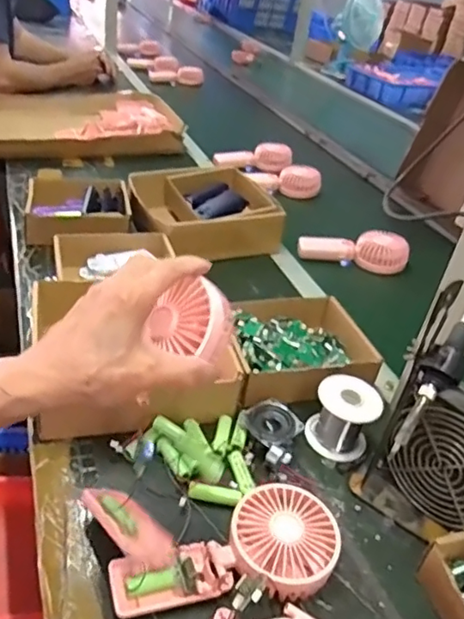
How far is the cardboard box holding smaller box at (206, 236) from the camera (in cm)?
95.5
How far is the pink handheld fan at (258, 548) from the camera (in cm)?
46.3
